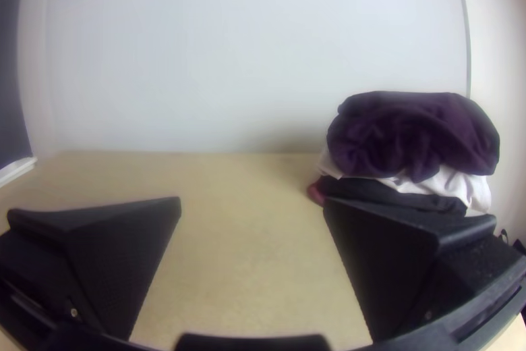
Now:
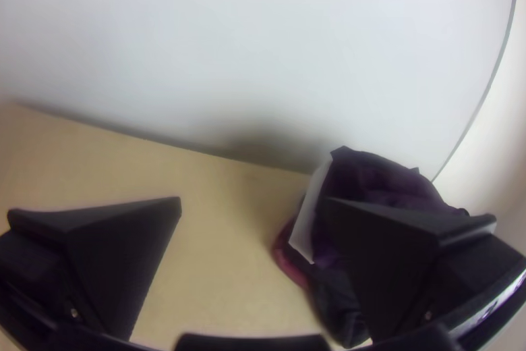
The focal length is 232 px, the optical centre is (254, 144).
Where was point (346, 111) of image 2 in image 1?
hidden
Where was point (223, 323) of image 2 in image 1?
[264, 244]
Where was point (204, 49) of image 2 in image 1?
[234, 78]
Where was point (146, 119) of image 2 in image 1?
[196, 148]
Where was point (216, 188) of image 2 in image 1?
[257, 168]
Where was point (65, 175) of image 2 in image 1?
[127, 176]
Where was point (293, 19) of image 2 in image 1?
[290, 40]
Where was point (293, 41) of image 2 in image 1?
[295, 56]
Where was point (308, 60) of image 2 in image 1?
[311, 67]
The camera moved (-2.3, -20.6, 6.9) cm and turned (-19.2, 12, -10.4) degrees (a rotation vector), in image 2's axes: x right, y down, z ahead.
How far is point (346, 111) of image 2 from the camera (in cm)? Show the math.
Match in image 1: hidden, so can't triangulate
Depth: about 52.0 cm
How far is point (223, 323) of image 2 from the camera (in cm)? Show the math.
Match in image 1: (264, 244)
Lens distortion: too large to triangulate
Depth: about 23.2 cm
